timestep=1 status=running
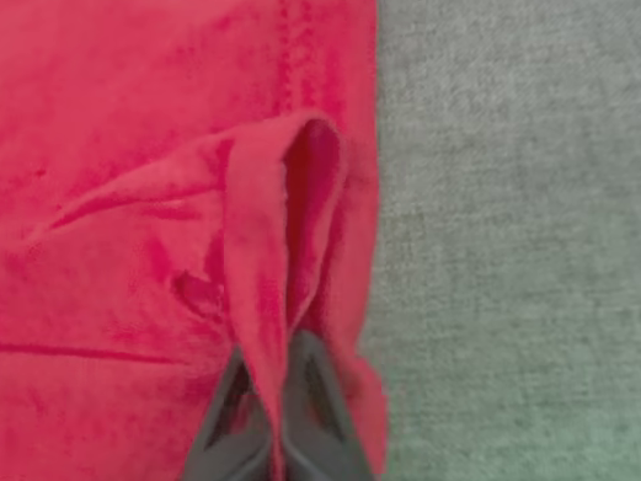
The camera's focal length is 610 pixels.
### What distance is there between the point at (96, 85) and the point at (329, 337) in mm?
Roughly 77 mm.

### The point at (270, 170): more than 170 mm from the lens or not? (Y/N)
N.

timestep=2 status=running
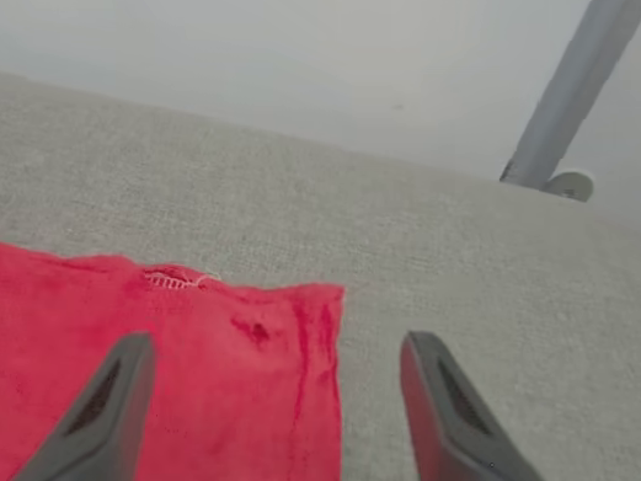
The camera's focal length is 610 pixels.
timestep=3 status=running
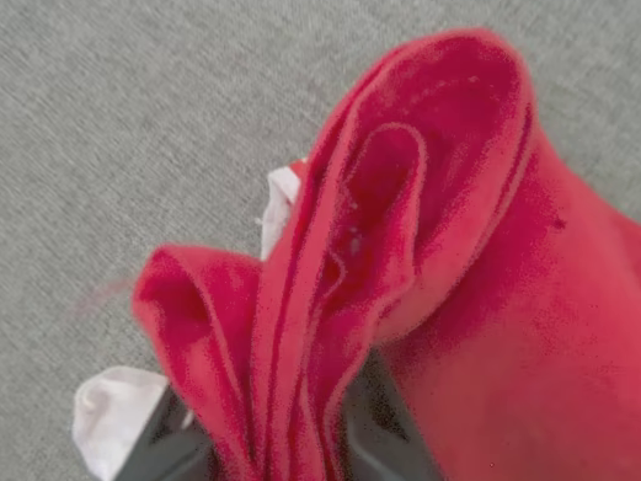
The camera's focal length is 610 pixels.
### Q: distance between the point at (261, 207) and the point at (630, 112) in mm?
Roughly 87 mm.

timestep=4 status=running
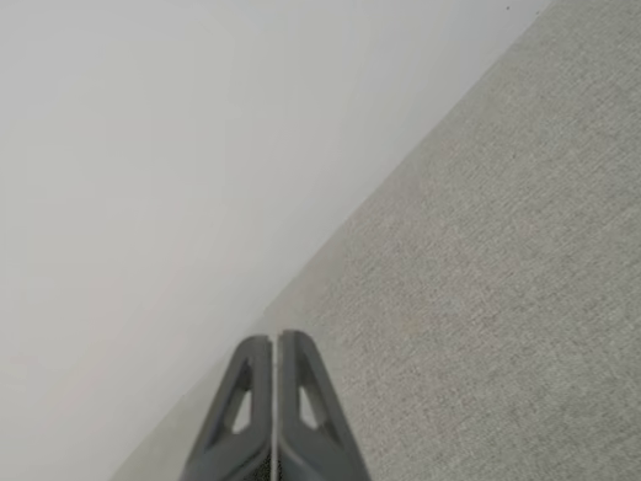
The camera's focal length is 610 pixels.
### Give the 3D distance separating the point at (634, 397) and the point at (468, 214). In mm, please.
Roughly 132 mm.

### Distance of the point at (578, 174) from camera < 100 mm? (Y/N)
N.

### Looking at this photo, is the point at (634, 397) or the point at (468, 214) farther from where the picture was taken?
The point at (468, 214).

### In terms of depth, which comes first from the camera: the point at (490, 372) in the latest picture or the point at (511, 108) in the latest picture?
The point at (490, 372) in the latest picture.

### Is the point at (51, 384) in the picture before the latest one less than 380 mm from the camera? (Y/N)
Y.

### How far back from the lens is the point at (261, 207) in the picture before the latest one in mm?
Roughly 149 mm.

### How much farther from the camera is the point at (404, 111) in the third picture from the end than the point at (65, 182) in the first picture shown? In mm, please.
429 mm.

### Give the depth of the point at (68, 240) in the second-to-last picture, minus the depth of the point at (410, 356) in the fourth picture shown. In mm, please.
-122 mm.

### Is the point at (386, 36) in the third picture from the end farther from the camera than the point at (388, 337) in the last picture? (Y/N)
Y.

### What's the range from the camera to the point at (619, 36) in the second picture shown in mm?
Roughly 492 mm.

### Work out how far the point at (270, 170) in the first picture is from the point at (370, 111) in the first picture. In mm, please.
Roughly 28 mm.

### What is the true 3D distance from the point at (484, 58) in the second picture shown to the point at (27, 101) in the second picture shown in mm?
Roughly 360 mm.

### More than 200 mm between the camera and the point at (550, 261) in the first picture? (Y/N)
N.

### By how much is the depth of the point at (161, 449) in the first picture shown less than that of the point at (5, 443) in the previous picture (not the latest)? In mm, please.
64 mm.

